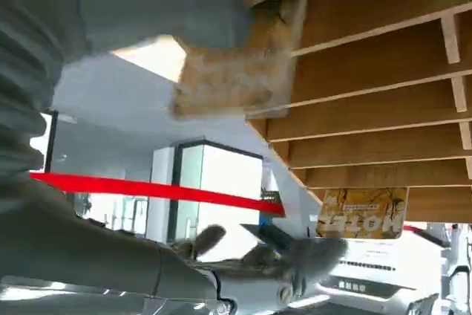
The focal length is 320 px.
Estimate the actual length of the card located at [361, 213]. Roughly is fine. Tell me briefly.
52 millimetres or so.

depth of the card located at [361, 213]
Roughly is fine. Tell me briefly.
The camera is 195 millimetres from the card located at [361, 213].

